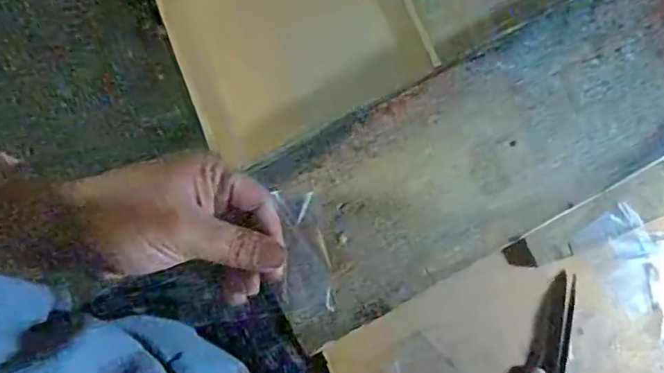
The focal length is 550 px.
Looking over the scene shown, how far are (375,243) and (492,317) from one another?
13.5 centimetres

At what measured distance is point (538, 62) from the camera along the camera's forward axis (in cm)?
50.2

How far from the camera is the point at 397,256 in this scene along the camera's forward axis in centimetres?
48.2

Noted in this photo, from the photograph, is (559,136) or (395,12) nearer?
(559,136)

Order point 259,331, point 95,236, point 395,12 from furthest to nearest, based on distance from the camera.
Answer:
1. point 395,12
2. point 259,331
3. point 95,236

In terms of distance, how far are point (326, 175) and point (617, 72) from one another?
11.37 inches

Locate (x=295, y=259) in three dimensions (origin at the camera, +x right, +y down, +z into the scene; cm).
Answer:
(-3.0, 6.5, 48.8)

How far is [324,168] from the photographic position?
50.5 centimetres

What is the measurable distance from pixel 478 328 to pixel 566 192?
152mm

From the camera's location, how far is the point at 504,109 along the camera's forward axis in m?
0.495

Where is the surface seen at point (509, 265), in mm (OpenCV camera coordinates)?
(171, 76, 505)

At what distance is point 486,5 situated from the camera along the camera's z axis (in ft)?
1.825

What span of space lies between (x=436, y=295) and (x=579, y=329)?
13.8cm

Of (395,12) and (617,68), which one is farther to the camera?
(395,12)

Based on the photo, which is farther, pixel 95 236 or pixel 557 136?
pixel 557 136

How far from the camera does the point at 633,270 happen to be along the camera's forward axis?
0.490 meters

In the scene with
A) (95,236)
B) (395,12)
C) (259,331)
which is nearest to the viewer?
(95,236)

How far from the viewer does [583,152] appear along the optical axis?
47.9cm

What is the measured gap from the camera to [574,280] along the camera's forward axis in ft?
1.609

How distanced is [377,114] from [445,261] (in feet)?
0.490

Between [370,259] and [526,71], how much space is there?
22.7 cm

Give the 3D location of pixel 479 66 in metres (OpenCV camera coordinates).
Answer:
(0.139, -0.111, 0.505)

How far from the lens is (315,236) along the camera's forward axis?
1.616 feet
